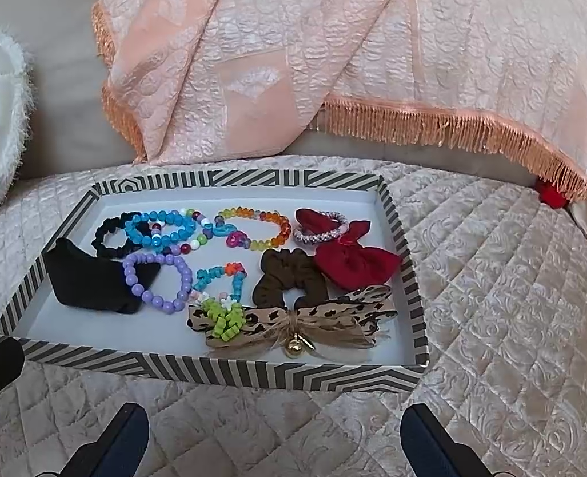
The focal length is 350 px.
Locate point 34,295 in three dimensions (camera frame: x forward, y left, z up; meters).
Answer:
(0.258, 0.238, -0.040)

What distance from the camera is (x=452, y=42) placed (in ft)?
1.20

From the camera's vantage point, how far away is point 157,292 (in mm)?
278

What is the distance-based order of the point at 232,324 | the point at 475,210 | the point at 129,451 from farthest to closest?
the point at 475,210 → the point at 232,324 → the point at 129,451

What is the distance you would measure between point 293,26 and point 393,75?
0.14 m

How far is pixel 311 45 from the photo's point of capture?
383 millimetres

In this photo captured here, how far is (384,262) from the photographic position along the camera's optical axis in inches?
10.83

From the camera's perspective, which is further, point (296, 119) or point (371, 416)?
point (296, 119)

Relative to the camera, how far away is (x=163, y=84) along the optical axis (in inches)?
16.76

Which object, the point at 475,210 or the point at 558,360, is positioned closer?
the point at 558,360

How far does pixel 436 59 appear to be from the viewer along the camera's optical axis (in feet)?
1.24

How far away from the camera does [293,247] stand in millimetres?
320

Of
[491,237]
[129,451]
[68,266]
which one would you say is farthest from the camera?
[491,237]

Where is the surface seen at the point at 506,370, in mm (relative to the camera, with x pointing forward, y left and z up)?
(220, -166, -90)

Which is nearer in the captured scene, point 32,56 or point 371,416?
point 371,416

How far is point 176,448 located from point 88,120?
53.8 cm

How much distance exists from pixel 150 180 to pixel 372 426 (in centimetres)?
33.4

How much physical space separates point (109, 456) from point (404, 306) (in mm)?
223

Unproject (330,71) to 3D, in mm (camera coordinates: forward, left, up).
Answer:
(396, -47, 206)

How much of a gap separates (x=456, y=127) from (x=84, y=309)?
468mm

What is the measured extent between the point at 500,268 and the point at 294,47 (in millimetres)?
337

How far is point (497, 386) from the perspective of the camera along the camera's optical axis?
0.688 ft

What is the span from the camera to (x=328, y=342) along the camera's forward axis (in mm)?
235
